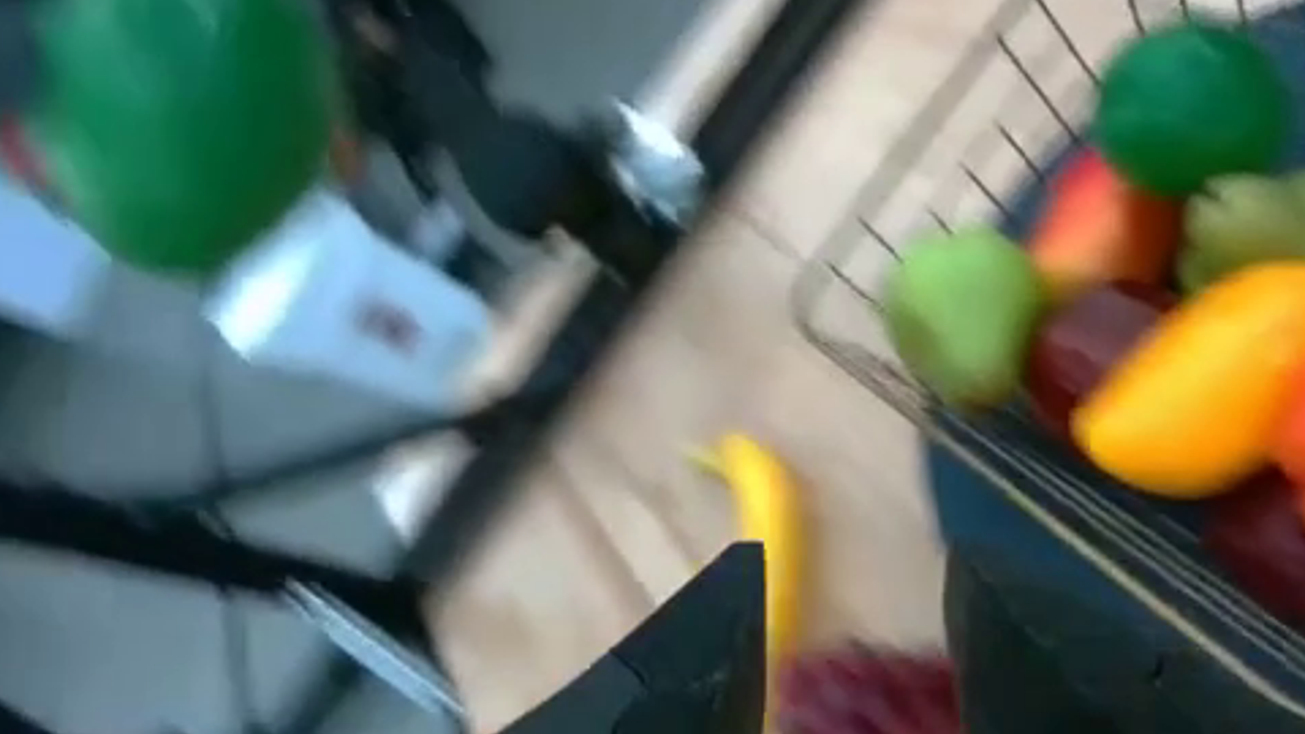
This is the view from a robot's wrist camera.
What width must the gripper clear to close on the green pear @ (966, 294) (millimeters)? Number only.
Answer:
69
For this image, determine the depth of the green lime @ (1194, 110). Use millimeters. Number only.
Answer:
332
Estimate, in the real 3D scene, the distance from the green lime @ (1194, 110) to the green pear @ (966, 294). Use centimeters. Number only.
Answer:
11.1
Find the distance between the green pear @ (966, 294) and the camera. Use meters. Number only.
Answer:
0.380
